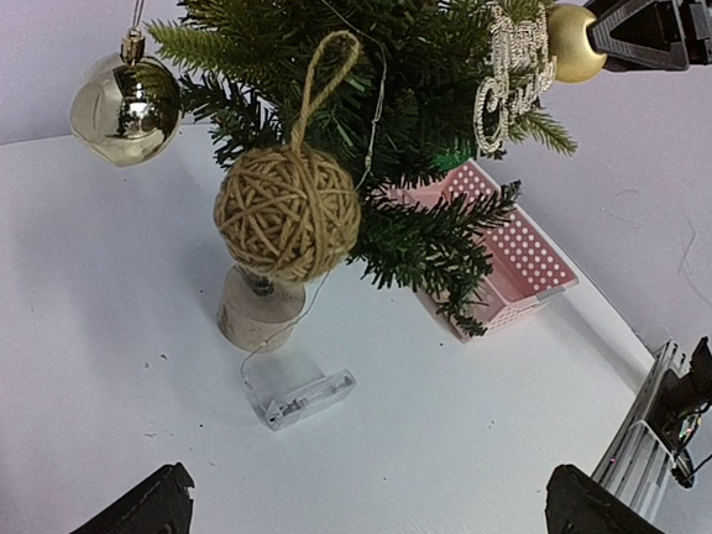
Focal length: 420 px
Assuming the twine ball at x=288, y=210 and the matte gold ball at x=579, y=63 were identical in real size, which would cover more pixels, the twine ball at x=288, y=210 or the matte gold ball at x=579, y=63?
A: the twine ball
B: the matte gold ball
A
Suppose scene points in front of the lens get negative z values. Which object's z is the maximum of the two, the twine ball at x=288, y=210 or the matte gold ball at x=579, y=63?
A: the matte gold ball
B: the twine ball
B
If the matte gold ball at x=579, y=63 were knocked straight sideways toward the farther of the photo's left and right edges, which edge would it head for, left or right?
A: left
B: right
A
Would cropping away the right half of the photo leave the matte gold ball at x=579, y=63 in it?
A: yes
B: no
B
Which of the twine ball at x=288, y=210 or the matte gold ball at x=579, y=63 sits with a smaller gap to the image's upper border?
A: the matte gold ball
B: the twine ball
A
